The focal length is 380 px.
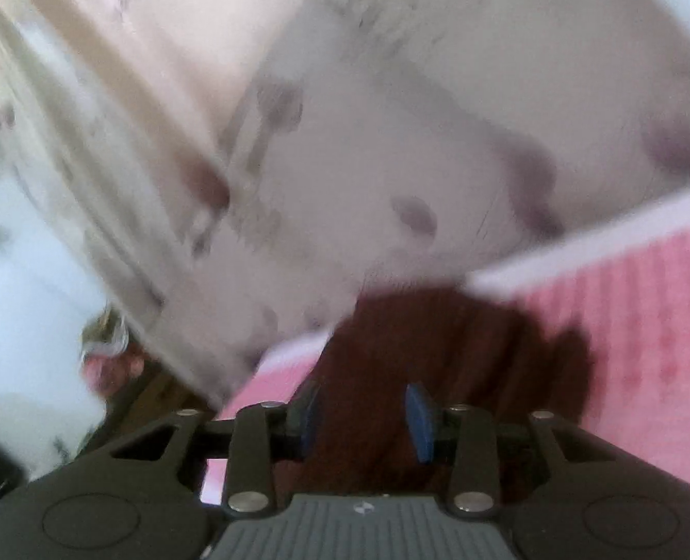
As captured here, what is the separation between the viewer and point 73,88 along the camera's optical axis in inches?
27.73

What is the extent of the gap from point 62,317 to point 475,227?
1.771 meters

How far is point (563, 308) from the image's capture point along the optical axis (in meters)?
0.278

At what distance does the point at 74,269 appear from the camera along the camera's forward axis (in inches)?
56.64

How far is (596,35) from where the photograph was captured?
0.230 metres

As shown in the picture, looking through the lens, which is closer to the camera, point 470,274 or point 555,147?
point 555,147

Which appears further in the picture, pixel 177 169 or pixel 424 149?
pixel 177 169

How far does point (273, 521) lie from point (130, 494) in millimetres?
26

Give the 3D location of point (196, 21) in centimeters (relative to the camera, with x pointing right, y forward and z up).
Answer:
(-22.9, 45.1, 39.2)

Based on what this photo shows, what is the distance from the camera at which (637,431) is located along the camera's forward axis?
0.146m

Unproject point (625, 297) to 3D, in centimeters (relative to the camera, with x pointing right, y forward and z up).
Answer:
(20.7, 22.8, -1.0)

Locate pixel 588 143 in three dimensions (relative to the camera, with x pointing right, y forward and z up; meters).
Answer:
(0.223, 0.288, 0.131)

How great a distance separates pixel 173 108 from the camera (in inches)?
21.38

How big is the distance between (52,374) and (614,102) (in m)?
1.974

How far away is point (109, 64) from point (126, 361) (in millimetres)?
1074

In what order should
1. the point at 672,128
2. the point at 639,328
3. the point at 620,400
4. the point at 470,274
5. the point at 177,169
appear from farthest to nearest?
the point at 177,169 > the point at 470,274 > the point at 672,128 > the point at 639,328 > the point at 620,400

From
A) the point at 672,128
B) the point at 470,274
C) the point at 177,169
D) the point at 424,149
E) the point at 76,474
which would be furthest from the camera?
the point at 177,169

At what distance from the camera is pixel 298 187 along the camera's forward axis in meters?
0.552

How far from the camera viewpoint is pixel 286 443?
8.4cm

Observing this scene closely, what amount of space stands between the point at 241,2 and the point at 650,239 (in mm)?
538

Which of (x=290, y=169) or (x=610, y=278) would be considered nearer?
(x=610, y=278)

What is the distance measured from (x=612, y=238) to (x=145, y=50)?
0.734 metres

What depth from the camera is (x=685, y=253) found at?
7.90 inches
